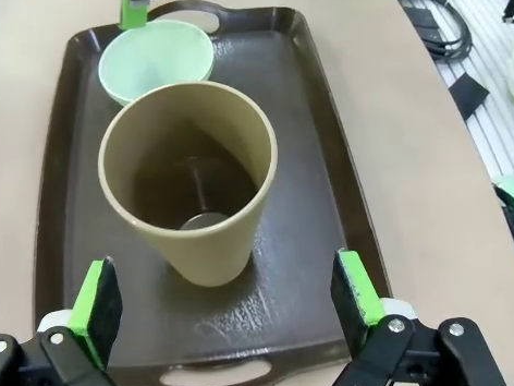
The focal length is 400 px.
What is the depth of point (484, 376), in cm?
7.0
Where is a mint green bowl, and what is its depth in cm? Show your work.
Position in the image: (161, 52)
Opposite edges: (99, 75), (210, 40)
Apparent size = sqrt((210 - 99)^2 + (75 - 40)^2) = 116 px
Real size ≈ 11.6 cm
Distance = focal length * real size / apparent size = 400 * 11.6 / 116 = 40.0 cm
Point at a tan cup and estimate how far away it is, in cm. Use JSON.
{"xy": [188, 153], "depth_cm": 26.6}
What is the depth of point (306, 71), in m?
0.430
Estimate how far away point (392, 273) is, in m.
0.322
